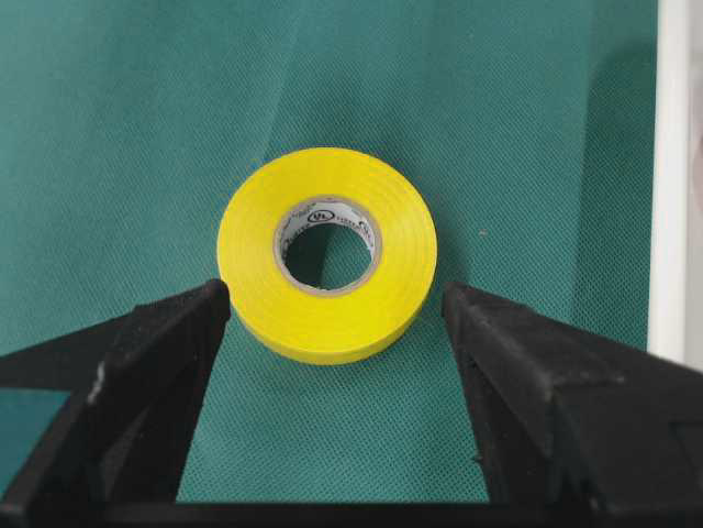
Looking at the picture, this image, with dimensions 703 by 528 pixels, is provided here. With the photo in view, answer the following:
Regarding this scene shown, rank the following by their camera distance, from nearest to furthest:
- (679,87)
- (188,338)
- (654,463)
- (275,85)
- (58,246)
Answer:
(654,463), (188,338), (679,87), (58,246), (275,85)

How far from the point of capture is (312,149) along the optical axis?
0.25m

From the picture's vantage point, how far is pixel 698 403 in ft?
0.28

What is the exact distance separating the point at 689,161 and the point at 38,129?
23.6 centimetres

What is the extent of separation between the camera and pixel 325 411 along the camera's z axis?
242 millimetres

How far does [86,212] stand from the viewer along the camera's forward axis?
0.27 metres

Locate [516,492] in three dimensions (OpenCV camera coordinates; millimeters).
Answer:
(28, 35, 116)

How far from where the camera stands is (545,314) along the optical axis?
0.25 metres

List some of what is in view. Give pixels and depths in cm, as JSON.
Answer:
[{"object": "yellow roll", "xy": [326, 253], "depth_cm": 26.1}]

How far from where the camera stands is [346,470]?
0.772 ft

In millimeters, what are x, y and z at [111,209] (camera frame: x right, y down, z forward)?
(-88, -24, 266)

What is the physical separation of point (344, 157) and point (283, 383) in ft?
0.27

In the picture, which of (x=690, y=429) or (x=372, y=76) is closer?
(x=690, y=429)

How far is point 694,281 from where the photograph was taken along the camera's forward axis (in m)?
0.26

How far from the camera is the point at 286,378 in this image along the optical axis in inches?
9.67

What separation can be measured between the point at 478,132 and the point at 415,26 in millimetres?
55

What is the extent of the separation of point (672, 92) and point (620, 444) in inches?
7.54

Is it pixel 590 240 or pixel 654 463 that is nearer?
pixel 654 463
